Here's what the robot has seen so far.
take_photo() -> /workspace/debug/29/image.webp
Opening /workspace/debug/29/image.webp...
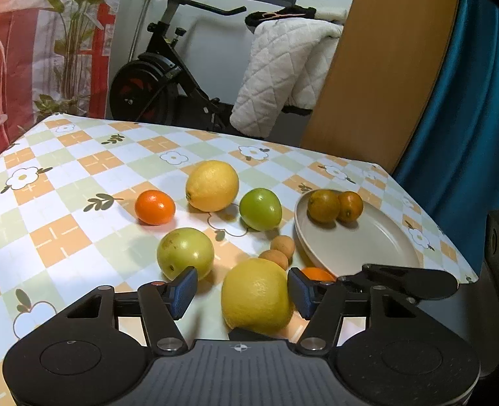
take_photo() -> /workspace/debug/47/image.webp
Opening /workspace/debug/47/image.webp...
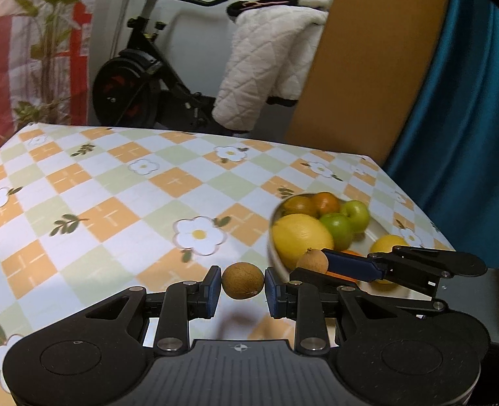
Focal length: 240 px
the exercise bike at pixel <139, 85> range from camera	96.4cm
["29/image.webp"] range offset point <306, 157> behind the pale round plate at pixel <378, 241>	19.1cm
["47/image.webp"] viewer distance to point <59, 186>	24.7cm
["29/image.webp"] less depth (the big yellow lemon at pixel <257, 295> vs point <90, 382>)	point <90, 382>
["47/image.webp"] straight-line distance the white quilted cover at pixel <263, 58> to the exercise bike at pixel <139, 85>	62.9cm
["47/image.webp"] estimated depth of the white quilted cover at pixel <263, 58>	67.6cm
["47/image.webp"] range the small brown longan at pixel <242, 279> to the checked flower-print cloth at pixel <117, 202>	19.6cm
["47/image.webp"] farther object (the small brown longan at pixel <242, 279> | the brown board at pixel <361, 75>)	the brown board
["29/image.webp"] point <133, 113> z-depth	114.6cm
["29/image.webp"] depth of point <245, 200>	26.2cm
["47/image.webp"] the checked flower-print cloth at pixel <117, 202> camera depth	25.8cm
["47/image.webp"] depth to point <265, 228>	29.0cm
